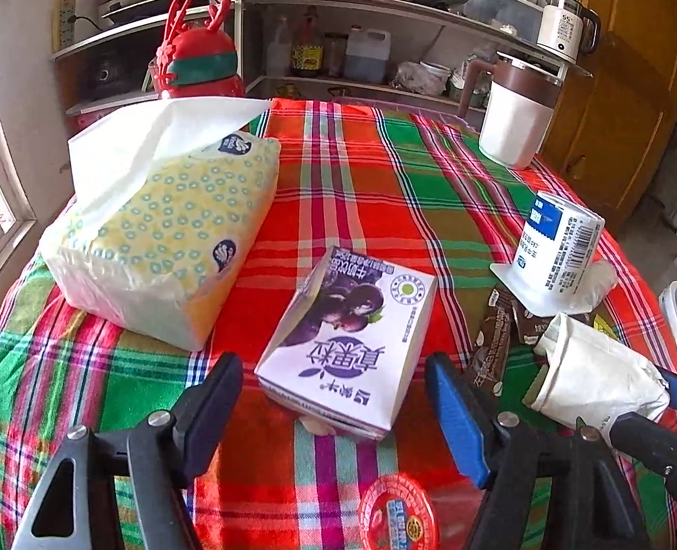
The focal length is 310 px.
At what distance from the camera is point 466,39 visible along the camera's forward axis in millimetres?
907

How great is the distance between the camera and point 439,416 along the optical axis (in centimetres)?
9.6

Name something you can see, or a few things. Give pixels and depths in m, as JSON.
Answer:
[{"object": "table", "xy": [362, 170], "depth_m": 0.262}, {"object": "tissue pack", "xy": [161, 236], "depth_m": 0.117}, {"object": "red bottle", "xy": [198, 60], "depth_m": 0.168}, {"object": "white jug", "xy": [518, 115], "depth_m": 0.275}, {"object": "red-lidded jelly cup", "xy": [400, 527], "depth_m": 0.072}]

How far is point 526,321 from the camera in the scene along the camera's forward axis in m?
0.15

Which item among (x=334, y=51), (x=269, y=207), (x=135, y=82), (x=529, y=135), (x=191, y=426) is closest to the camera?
(x=191, y=426)

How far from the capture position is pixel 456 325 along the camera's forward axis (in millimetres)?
162

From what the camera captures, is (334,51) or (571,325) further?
(334,51)

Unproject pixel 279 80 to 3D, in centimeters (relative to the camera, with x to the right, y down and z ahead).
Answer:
(-22.2, -74.5, 100.0)

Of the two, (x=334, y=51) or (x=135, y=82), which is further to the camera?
(x=334, y=51)

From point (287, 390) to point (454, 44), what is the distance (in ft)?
4.59

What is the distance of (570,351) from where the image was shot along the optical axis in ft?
0.35

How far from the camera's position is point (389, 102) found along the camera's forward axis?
3.396ft

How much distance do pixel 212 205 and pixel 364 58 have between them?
1.09 m

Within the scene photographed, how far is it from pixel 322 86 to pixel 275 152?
3.527 feet

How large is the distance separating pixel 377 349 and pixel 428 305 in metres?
0.03

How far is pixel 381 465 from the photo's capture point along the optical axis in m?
0.11

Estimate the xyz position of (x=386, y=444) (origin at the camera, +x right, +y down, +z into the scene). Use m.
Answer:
(0.020, 0.072, 0.117)

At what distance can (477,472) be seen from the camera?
6.1cm
